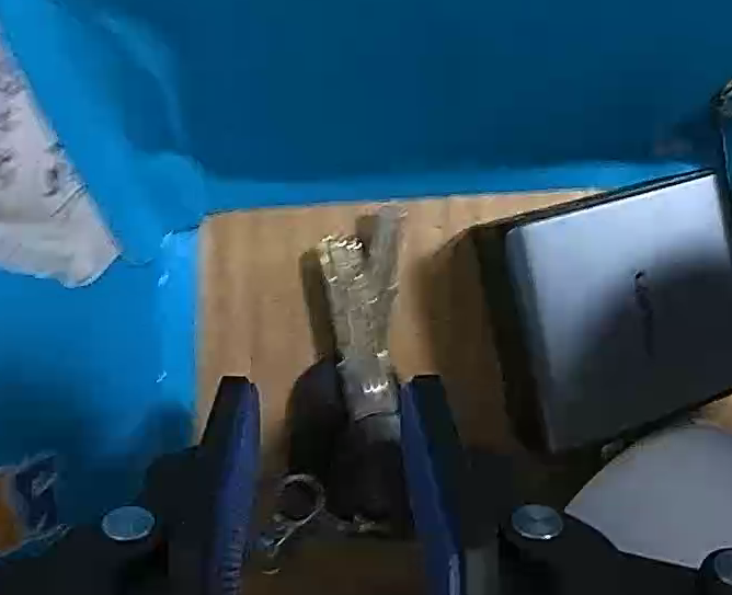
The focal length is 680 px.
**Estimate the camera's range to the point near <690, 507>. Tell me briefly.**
125 mm or so.

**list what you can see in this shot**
A bunch of keys with a metal clasp, a silver-grey box-shaped object with a dark logo, a white rounded object, some white paper or packaging, a blue surround, a wood-look surface and two gripper fingers.

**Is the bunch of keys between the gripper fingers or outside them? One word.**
Between

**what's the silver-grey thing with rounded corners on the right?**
It's a box-shaped object with a smooth silver-grey top, dark sides and a small dark logo, but I can't tell exactly what it is.

